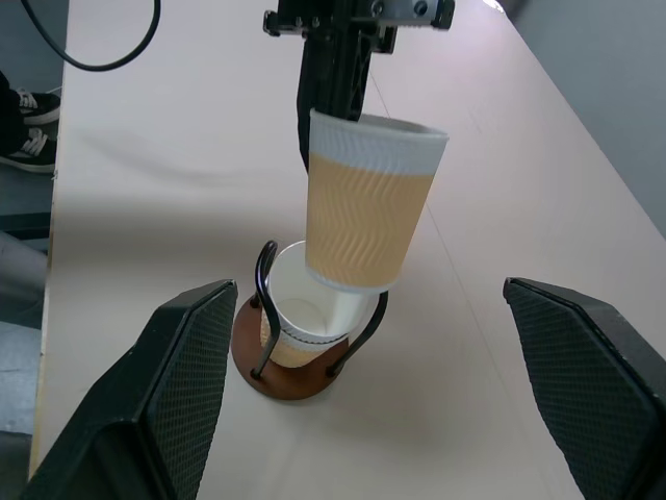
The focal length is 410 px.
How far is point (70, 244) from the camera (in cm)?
34.9
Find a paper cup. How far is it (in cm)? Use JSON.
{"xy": [373, 166], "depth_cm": 18.1}
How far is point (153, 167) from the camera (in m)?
0.411
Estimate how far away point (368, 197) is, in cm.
19.0
